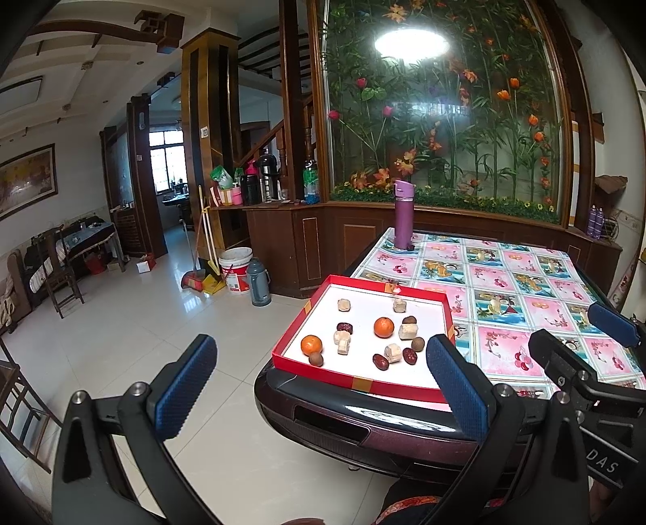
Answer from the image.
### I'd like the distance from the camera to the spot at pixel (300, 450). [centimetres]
It's roughly 81 centimetres from the lens.

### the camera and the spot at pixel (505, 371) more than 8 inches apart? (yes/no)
Yes

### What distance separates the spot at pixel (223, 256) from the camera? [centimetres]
That's 205 centimetres.

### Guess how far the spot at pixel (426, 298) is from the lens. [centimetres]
That's 48 centimetres.

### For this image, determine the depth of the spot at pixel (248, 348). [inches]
The depth is 56 inches.

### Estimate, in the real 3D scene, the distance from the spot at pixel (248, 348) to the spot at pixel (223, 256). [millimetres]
That's roughly 942 millimetres.

